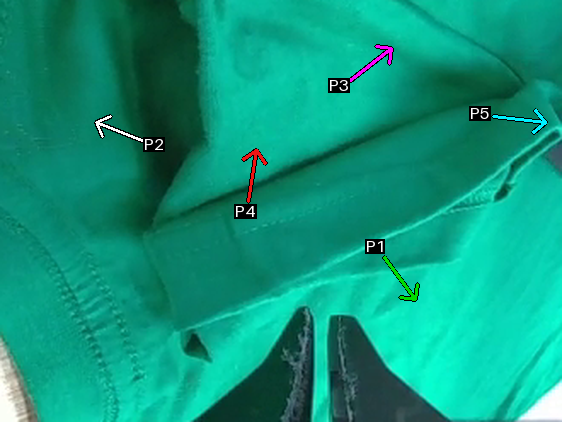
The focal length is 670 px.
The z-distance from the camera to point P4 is 15.8 centimetres.
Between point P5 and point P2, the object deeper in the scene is point P5.
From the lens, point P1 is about 26.6 centimetres away.
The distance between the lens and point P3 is 17.6 centimetres.
